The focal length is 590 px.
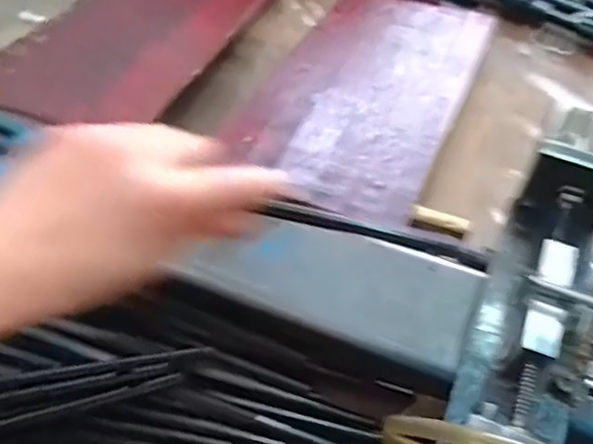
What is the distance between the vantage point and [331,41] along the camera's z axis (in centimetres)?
56.8

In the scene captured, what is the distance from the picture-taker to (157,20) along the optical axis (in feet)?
1.864

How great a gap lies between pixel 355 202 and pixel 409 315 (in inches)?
3.63

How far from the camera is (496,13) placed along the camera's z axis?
0.638 m

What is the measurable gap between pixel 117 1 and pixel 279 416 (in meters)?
0.427

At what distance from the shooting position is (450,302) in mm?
377

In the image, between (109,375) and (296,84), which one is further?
(296,84)

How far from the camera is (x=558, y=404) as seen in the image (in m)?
0.325

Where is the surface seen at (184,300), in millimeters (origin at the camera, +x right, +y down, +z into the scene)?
(-76, 53, 406)

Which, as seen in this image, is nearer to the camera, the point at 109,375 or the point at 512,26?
the point at 109,375

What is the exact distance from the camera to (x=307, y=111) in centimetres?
48.3

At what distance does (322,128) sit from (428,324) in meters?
0.181

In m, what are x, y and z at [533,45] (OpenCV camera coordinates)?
(0.251, -0.187, 0.612)

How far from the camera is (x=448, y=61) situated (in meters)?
0.563

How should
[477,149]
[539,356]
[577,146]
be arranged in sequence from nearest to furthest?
1. [539,356]
2. [577,146]
3. [477,149]

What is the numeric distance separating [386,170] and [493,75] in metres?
0.225

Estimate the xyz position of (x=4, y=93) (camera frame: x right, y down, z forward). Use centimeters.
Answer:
(-25.0, -11.1, 51.2)

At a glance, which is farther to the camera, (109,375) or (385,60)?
(385,60)

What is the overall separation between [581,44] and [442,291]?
1.328 feet

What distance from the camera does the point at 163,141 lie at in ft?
0.927

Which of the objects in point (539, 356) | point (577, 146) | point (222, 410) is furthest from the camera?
point (222, 410)

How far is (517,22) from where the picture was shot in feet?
2.081

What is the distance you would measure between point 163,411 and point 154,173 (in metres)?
0.190
